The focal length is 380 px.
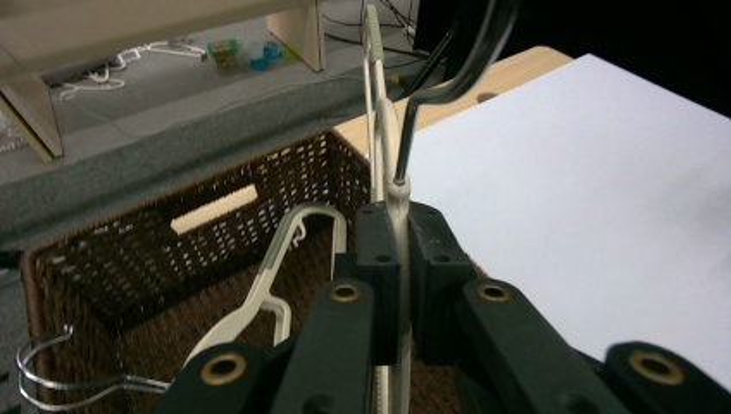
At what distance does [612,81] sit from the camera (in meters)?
0.642

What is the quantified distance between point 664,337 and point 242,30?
89.72 inches

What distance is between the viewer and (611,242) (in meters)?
0.424

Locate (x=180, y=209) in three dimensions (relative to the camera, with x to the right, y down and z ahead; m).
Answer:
(-0.156, 0.002, 0.313)

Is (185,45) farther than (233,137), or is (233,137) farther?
(185,45)

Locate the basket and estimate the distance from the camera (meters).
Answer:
[130, 250], 0.309 meters

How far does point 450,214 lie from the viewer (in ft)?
1.462

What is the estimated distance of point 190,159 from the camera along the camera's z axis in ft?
4.715

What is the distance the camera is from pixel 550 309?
0.369 metres

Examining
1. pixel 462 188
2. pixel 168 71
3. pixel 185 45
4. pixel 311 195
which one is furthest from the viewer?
pixel 185 45

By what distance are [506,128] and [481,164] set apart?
94mm

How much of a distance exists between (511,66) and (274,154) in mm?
550

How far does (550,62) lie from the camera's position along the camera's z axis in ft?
2.332

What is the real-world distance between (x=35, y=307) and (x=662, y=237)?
0.591m

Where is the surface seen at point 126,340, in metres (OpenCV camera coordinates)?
(-0.215, 0.120, 0.333)

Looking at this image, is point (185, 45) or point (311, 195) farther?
point (185, 45)

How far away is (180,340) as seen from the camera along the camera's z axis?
1.102ft

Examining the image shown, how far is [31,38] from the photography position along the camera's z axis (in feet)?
3.885
